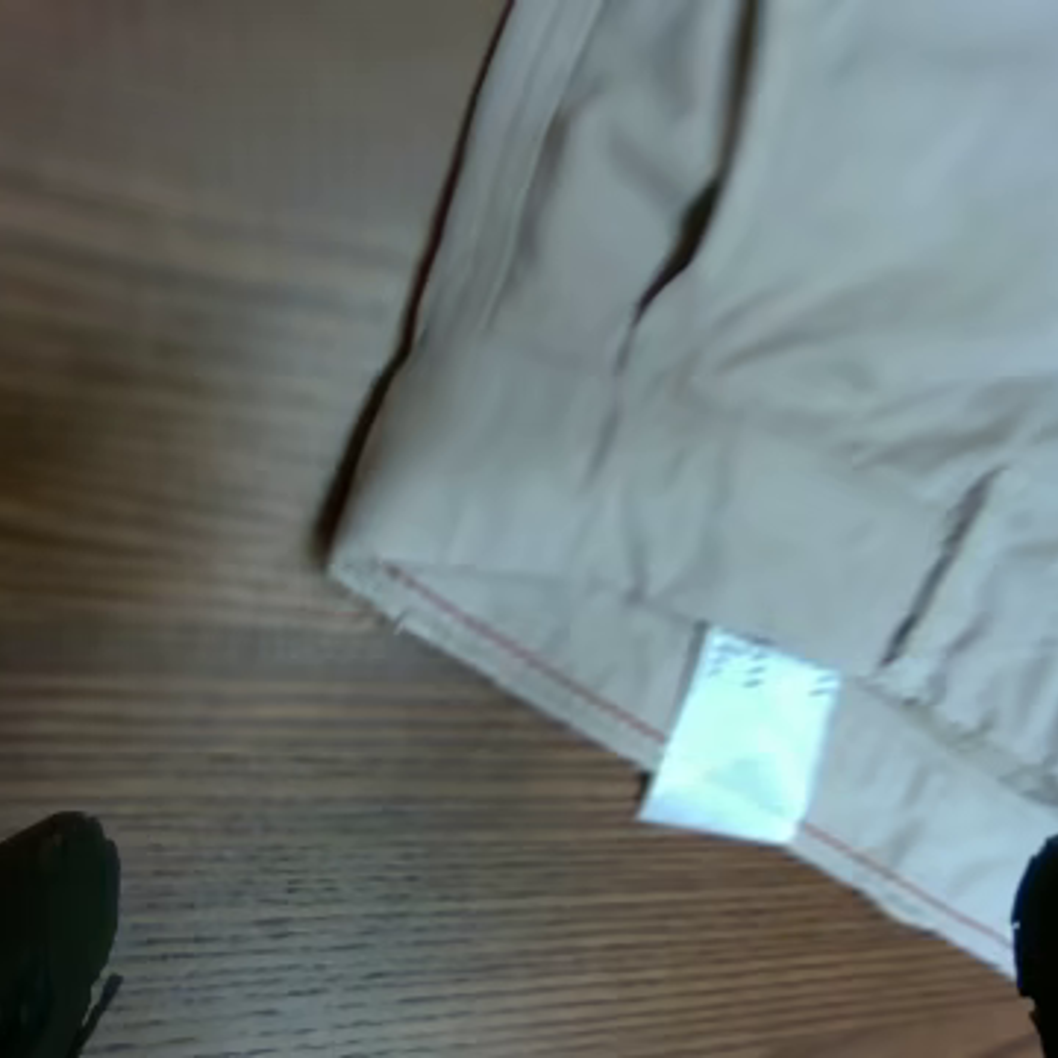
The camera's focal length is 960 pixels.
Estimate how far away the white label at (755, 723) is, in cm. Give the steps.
Physical size: about 4.1 cm
Opposite edges: (715, 832), (782, 653)
Apparent size = sqrt((782 - 715)^2 + (832 - 653)^2) = 191 px
Depth = focal length * physical size / apparent size = 960 * 4.1 / 191 = 20.6 cm
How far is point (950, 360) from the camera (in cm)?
22.0
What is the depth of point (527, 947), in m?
0.191
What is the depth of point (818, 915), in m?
0.218
